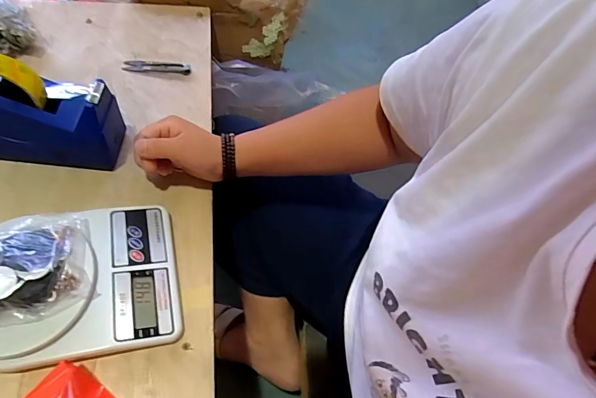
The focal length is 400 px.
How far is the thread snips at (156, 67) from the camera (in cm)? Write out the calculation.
Endpoints: (122, 65), (191, 69)
Physical size ~ 10.3 cm
Size in pixels = sqrt((191 - 122)**2 + (69 - 65)**2) = 69 px
Distance from the camera = focal length * physical size / size in pixels = 400 * 10.3 / 69 = 59.7 cm
